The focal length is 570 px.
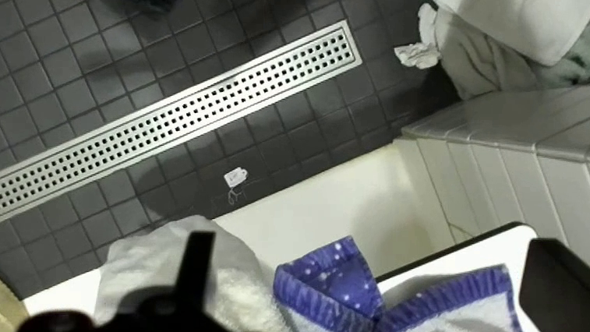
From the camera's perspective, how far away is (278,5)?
91.5cm

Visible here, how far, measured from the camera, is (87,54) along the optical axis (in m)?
0.912

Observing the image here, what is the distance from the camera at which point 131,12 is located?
90.7 centimetres

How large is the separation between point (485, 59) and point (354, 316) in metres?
0.587

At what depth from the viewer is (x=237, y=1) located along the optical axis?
2.994ft

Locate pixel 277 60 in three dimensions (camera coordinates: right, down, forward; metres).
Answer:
(-0.030, -0.168, 0.925)

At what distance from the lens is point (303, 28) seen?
92.1 centimetres

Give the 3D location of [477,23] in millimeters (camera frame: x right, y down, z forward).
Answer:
(270, -210, 877)

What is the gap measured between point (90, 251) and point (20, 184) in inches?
6.27

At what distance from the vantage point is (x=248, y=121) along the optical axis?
937 mm

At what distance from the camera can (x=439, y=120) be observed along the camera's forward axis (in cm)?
84.5

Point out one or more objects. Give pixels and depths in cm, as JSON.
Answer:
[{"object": "counter", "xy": [497, 247], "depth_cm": 43.6}, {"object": "cream towel", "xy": [249, 298], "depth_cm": 42.6}, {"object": "purple-trimmed towel", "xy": [454, 331], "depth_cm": 40.3}]

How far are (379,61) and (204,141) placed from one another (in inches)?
12.21

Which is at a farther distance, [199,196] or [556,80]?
[199,196]

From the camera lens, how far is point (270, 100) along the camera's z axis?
0.933 meters

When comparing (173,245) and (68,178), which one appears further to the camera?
(68,178)

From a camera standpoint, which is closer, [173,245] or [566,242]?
[566,242]
